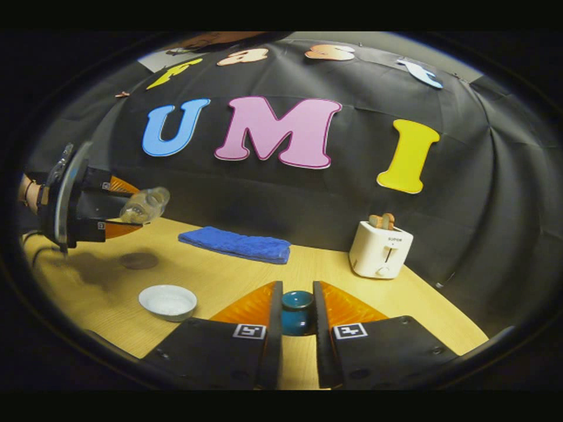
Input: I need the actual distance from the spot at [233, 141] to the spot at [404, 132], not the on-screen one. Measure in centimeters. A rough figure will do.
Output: About 62 centimeters
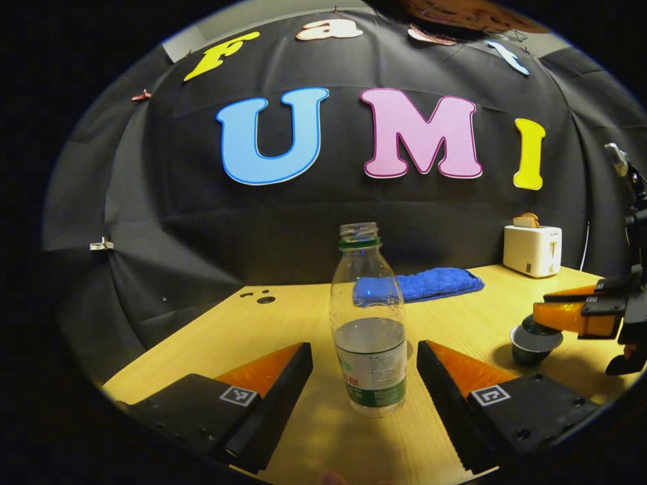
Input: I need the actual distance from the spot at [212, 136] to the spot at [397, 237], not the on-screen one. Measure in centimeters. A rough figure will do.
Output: About 63 centimeters
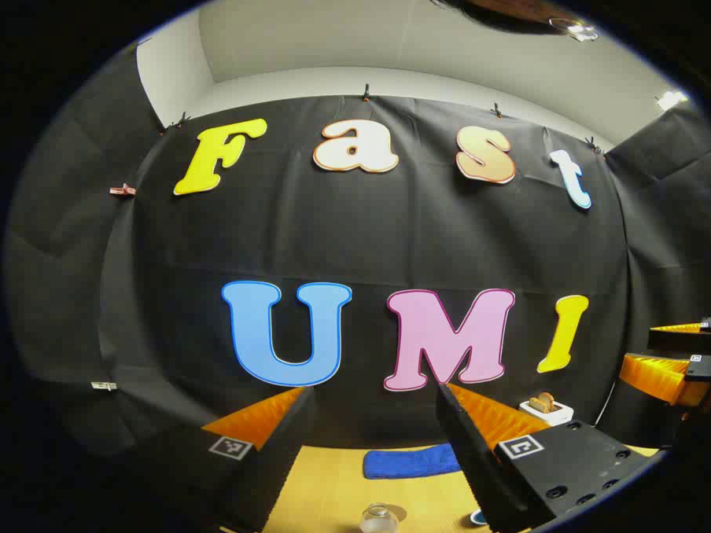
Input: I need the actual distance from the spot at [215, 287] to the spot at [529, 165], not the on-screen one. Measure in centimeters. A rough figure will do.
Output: About 103 centimeters
